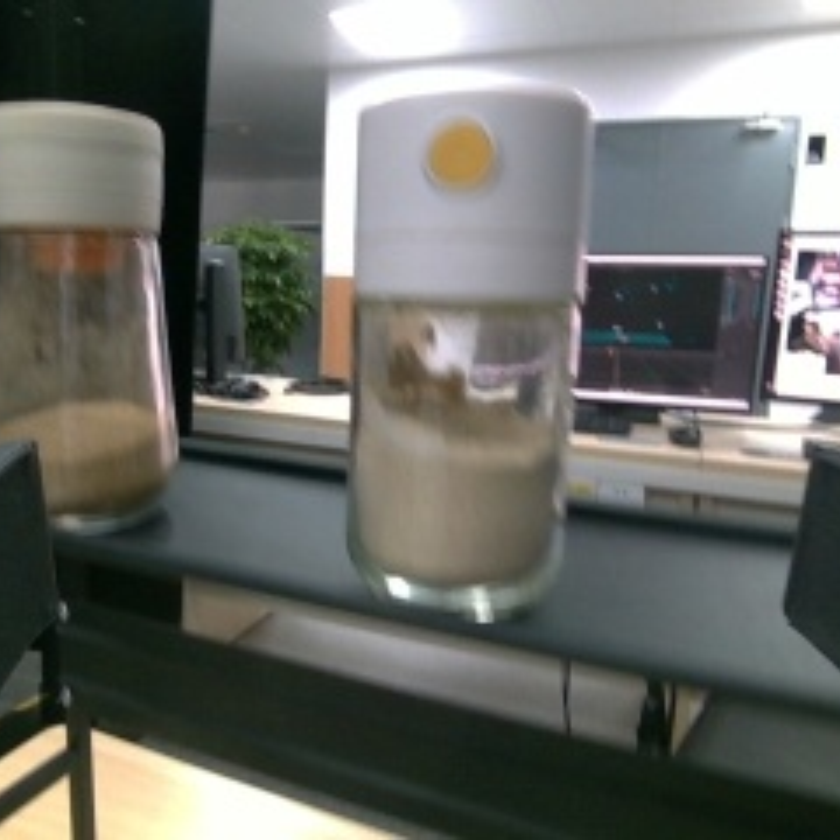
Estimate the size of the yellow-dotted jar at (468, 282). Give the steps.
Real size ≈ 13.1 cm
Edges: (456, 613), (476, 92)
Apparent size = √((476 − 456)² + (613 − 92)²) = 521 px
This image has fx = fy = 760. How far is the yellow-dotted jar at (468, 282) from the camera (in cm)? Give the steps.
Depth = focal length × real size / apparent size = 760 × 13.1 / 521 = 19.1 cm
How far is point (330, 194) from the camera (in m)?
3.997
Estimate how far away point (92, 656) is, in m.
0.376
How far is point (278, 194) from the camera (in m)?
4.125
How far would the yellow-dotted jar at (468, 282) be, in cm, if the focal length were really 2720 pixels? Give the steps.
Depth = focal length × real size / apparent size = 2720 × 13.1 / 521 = 68.4 cm
